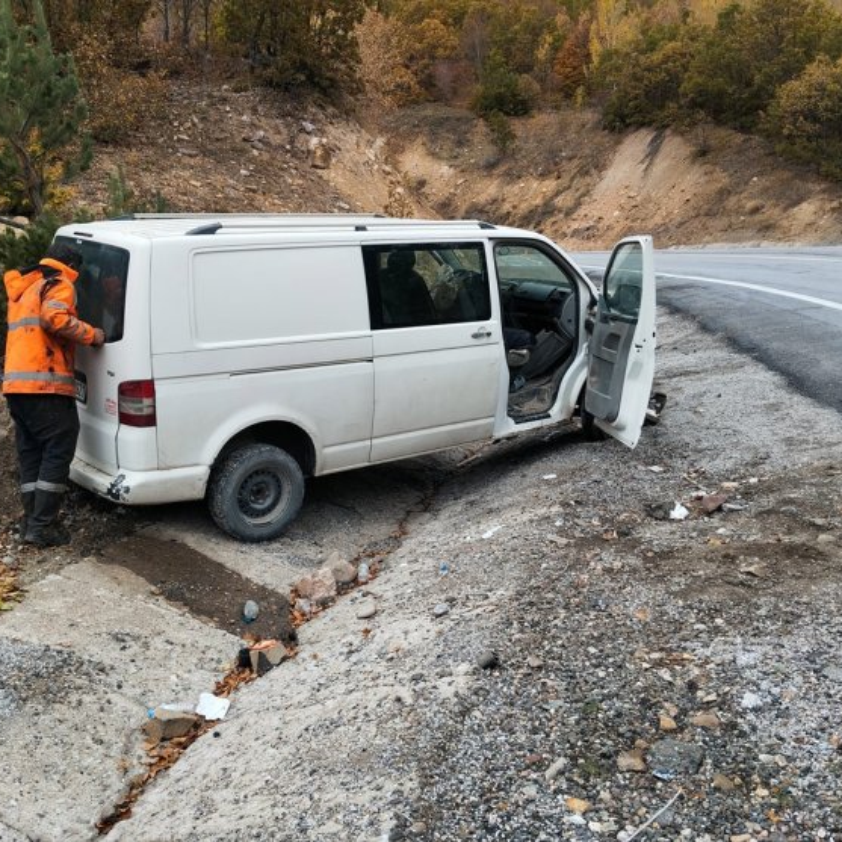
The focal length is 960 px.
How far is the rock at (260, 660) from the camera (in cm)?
507.0
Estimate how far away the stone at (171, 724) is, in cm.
452.7
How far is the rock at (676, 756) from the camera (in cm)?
353.1
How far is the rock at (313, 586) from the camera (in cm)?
582.8
